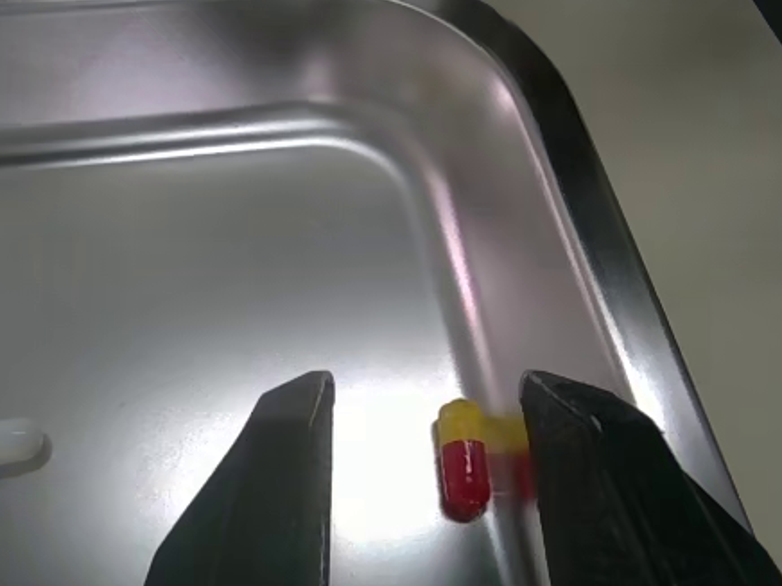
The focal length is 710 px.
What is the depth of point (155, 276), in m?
0.132
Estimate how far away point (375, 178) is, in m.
0.146
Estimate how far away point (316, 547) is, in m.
0.071
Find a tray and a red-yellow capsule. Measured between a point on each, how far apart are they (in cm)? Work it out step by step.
Tray: at (108, 199), depth ≈ 13.9 cm
Red-yellow capsule: at (463, 465), depth ≈ 11.4 cm
Difference in the image plane ≈ 8.2 cm
Depth difference = 13.9 - 11.4 = 2.5 cm
Total distance = √(difference in the image plane² + depth difference²) = √(8.2² + 2.5²) = 8.6 cm
